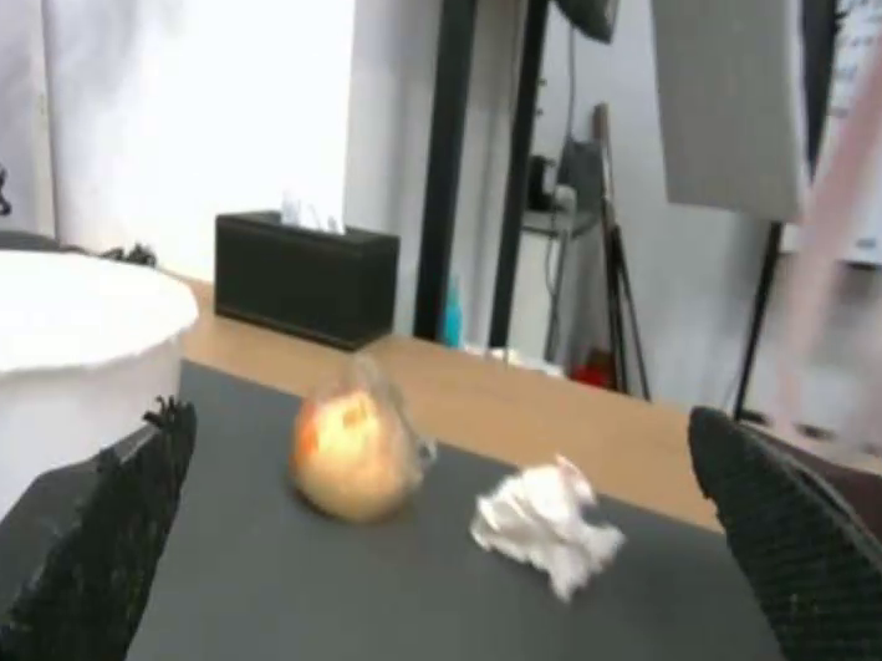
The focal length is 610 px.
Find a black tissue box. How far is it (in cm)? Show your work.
Location: (317, 285)
Opposite edges: (215, 261), (394, 297)
Size in pixels = sqrt((394 - 215)^2 + (297 - 261)^2) = 183 px
Real size ≈ 22.6 cm
Depth = focal length * real size / size in pixels = 610 * 22.6 / 183 = 75.3 cm
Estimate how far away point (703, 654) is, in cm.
33.3
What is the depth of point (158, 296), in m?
0.430
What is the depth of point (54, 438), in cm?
29.3
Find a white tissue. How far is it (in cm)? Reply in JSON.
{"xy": [533, 522], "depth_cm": 37.1}
